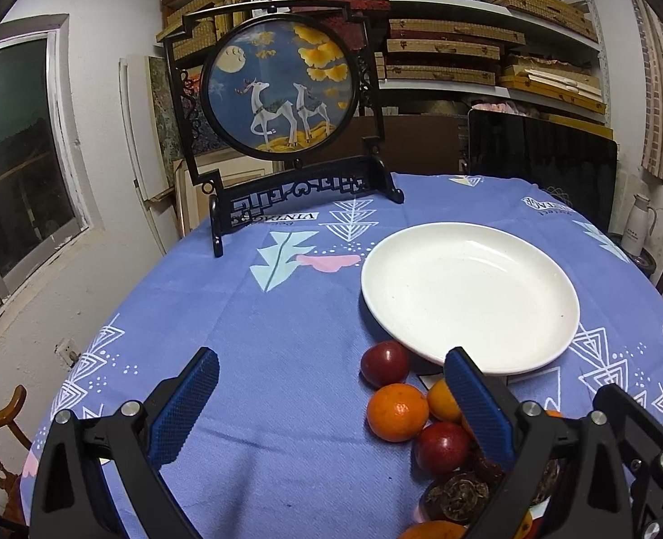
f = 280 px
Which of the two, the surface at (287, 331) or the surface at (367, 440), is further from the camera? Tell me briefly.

The surface at (287, 331).

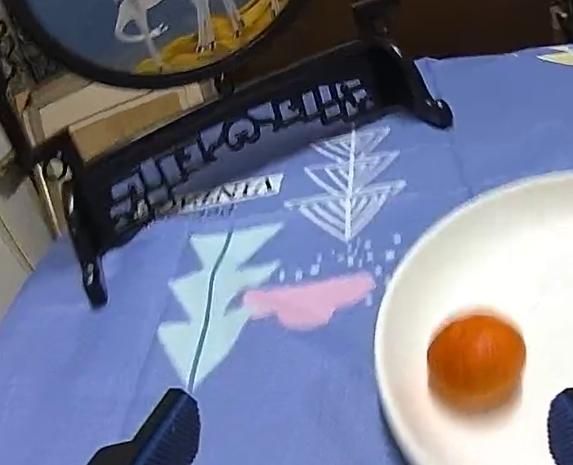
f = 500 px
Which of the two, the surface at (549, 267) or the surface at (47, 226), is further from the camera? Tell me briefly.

The surface at (47, 226).

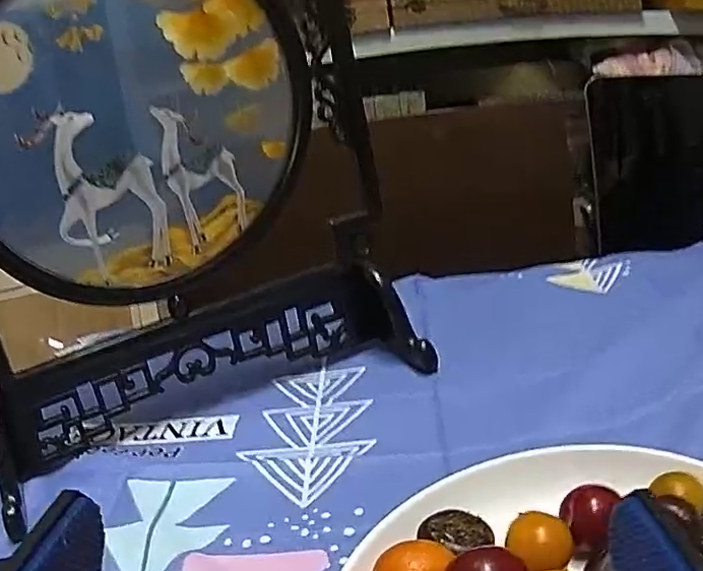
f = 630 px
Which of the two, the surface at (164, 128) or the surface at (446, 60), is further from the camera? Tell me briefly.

The surface at (446, 60).

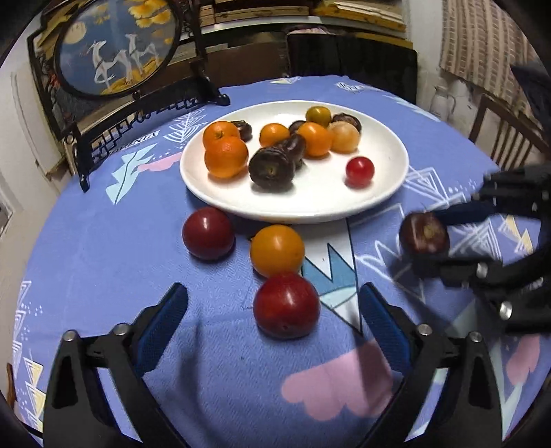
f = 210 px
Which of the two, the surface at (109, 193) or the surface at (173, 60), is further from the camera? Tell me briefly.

The surface at (173, 60).

